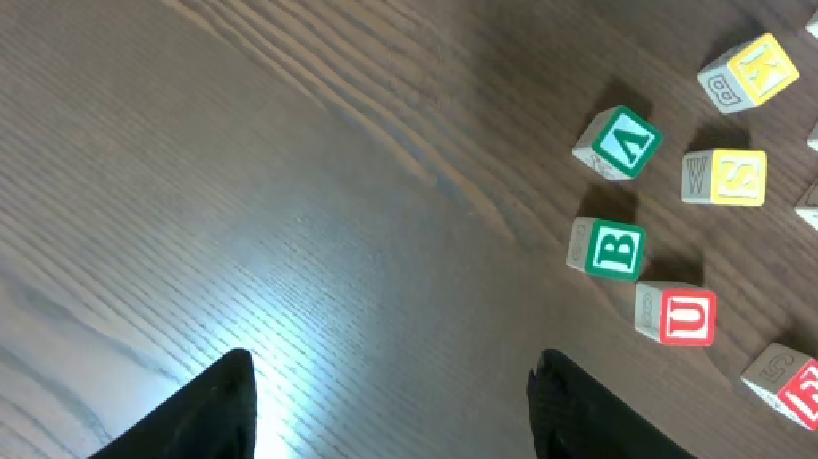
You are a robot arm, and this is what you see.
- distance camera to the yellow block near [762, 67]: 28.1 cm
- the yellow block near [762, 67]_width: 2.9 cm
